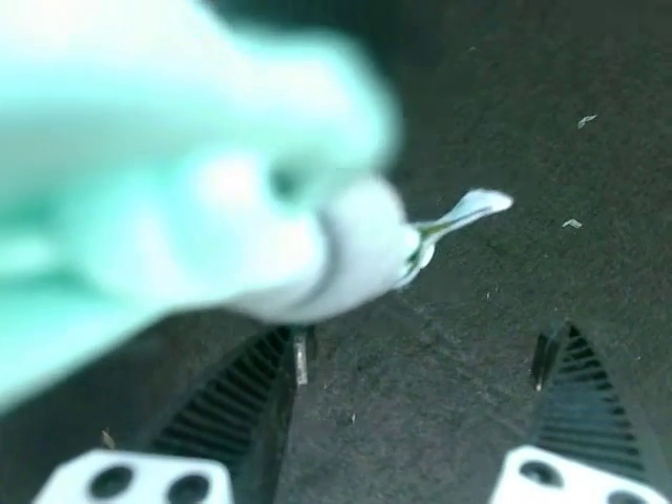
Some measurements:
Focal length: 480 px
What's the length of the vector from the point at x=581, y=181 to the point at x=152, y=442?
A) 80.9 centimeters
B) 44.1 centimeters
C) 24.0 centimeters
C
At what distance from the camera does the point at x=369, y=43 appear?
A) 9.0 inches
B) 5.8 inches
A
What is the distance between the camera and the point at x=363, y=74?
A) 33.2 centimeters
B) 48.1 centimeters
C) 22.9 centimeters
C
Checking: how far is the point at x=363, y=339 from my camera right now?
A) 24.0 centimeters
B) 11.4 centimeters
A
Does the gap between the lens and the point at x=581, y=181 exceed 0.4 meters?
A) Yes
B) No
B
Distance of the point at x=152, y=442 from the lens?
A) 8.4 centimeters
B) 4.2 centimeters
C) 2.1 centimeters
A
